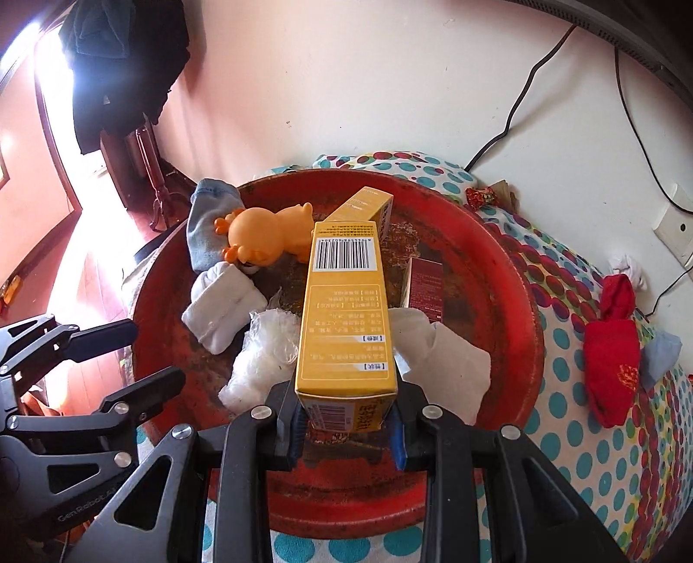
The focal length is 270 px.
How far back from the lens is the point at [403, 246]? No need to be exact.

26 centimeters

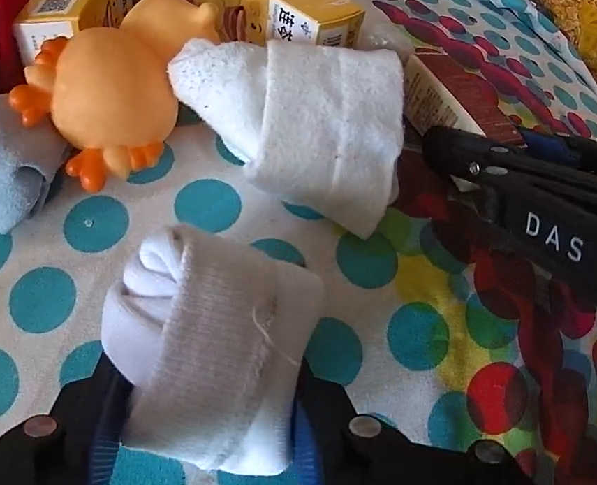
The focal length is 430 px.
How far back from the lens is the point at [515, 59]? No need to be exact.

27 centimeters

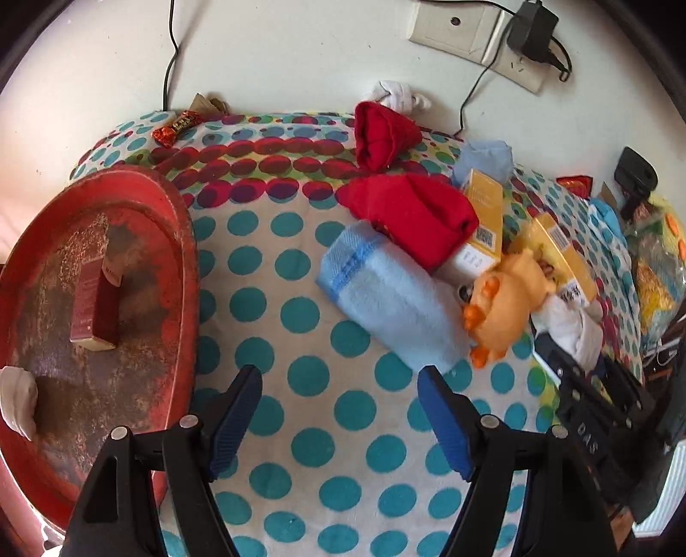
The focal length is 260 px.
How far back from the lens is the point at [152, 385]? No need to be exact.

13 centimeters

